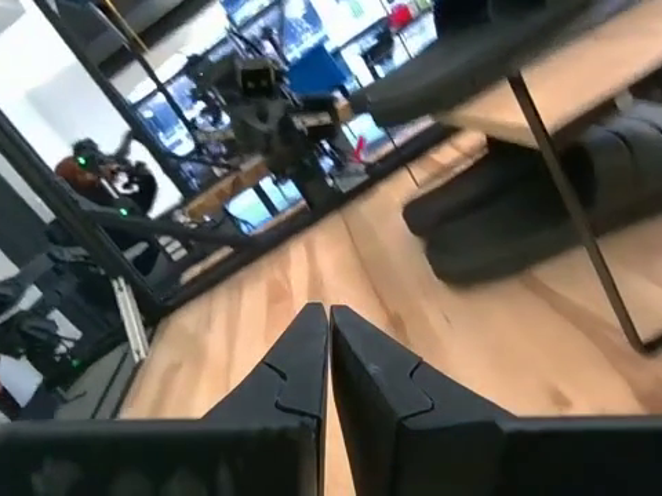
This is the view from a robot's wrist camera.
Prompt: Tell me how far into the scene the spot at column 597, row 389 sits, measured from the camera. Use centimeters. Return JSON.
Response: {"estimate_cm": 26.5}

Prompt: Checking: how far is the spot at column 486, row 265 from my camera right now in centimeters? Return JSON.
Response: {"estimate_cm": 37.5}

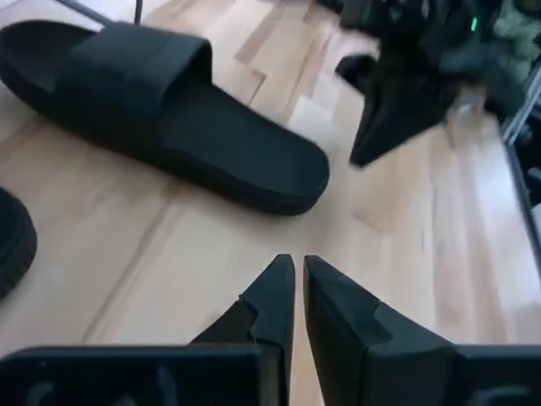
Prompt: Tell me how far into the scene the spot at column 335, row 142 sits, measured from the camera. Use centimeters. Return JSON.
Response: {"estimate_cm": 39.5}

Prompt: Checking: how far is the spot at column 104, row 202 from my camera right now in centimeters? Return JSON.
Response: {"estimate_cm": 24.5}

